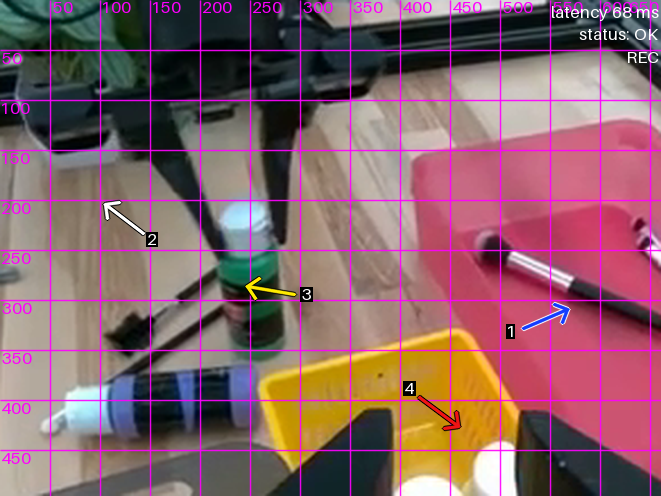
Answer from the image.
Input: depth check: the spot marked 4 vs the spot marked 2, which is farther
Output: The spot marked 2
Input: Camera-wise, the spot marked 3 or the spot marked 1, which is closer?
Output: The spot marked 3
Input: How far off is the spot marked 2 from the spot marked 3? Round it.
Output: 0.22 meters
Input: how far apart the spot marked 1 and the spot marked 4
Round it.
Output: 0.14 meters
